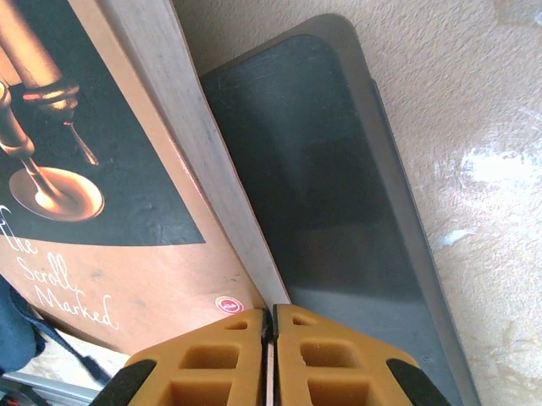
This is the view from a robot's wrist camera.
Is the spot at (140, 35) nearer the camera than the spot at (488, 183), or is it the reverse?
Answer: the spot at (140, 35)
Find the depth of the spot at (186, 29). Spell it out.
Answer: nine centimetres
Distance between the spot at (409, 50) and the spot at (140, 35) please
Spell it out.
Answer: six centimetres
How much is the distance from the spot at (186, 29) to the spot at (146, 166)? Spell it out.
Answer: four centimetres
